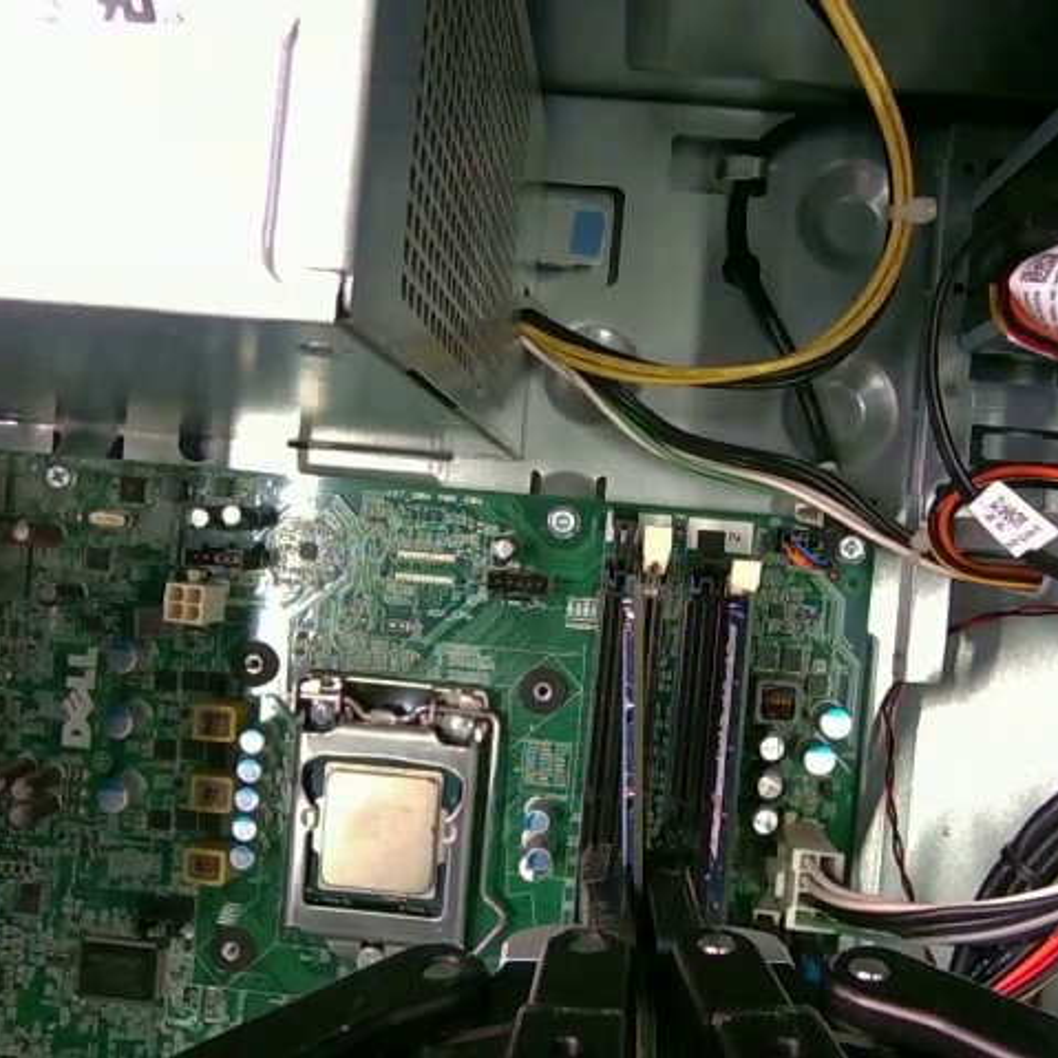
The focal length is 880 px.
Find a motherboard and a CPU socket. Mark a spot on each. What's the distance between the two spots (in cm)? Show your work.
Motherboard: at (270, 734), depth ≈ 22.4 cm
CPU socket: at (394, 752), depth ≈ 21.9 cm
Gap across the image ≈ 3.3 cm
Depth gap = 22.4 − 21.9 = 0.5 cm
Distance = √(gap across the image² + depth gap²) = √(3.3² + 0.5²) = 3.3 cm
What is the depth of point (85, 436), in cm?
23.2
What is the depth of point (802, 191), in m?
0.231
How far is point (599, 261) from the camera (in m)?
0.233
